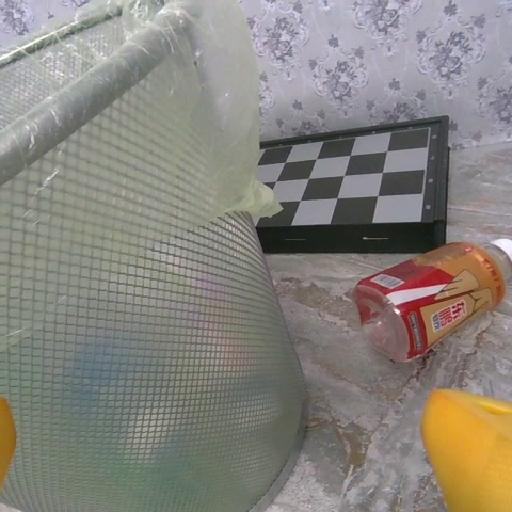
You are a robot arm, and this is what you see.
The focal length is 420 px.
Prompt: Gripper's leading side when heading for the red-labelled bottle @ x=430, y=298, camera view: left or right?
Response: Right.

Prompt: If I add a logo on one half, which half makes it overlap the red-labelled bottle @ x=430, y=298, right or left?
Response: Right.

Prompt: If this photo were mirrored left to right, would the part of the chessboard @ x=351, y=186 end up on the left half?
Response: Yes.

